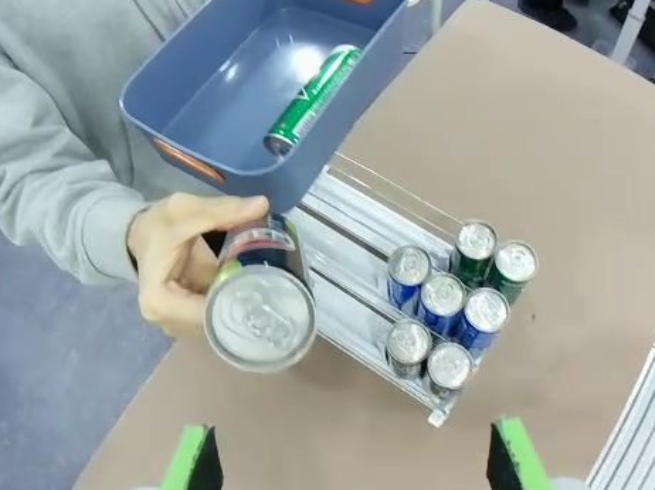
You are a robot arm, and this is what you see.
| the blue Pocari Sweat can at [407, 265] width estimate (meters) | 0.04 |
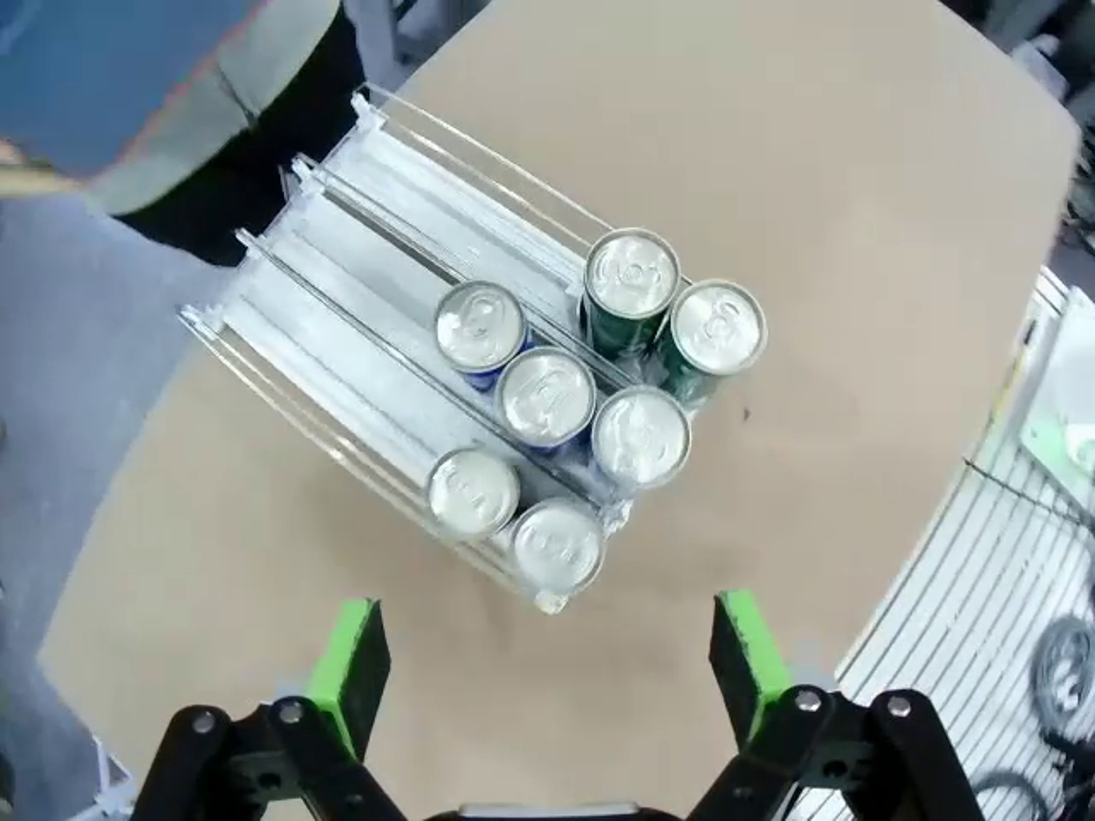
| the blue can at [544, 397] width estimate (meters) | 0.05 |
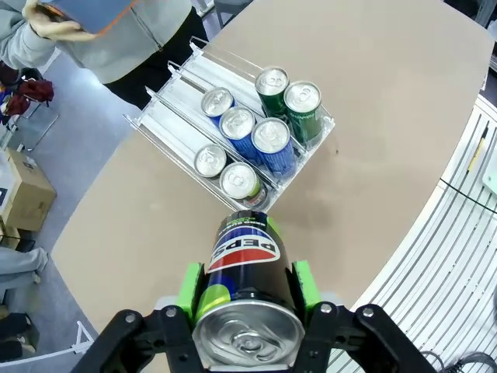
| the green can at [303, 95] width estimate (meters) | 0.04 |
